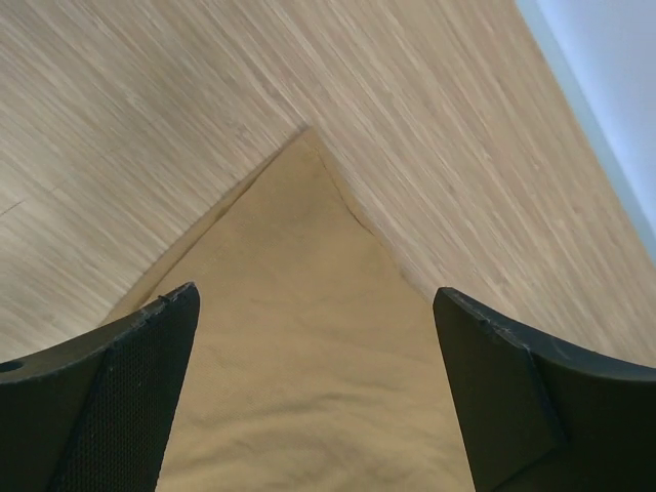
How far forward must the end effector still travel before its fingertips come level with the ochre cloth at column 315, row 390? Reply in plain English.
Close to 0.032 m.

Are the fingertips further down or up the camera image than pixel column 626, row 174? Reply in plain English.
In the camera image, the fingertips appear further down.

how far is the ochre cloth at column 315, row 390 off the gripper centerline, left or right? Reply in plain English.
Probably 0.007 m left.

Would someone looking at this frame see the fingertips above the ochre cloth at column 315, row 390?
Yes.

